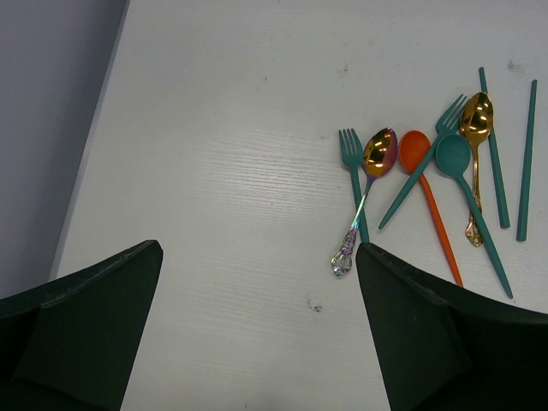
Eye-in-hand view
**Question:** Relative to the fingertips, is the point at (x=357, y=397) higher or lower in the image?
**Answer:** lower

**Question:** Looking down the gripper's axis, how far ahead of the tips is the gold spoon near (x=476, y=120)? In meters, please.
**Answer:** 0.216 meters

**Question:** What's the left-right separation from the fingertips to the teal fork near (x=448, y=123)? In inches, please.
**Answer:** 7.8 inches right

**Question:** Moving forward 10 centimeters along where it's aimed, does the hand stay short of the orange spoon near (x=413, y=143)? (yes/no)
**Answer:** yes

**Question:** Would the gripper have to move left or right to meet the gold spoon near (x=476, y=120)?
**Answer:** right

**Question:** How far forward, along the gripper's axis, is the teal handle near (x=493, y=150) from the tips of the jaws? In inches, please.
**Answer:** 7.7 inches

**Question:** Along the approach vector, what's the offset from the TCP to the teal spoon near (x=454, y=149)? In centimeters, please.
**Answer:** 19.2 centimeters

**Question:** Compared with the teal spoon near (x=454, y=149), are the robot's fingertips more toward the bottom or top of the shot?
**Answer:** bottom

